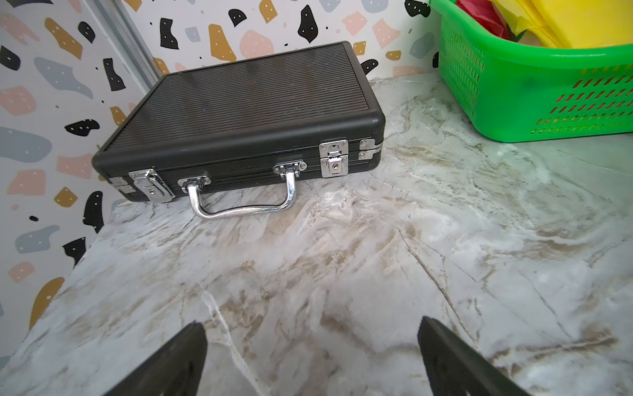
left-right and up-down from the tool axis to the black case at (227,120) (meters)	0.090 to the left / 0.056 up
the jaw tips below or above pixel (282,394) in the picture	above
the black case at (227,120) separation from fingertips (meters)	0.211
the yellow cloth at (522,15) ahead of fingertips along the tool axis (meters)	0.205
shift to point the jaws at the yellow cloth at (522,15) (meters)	0.201 to the right / 0.143 up
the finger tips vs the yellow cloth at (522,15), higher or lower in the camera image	lower
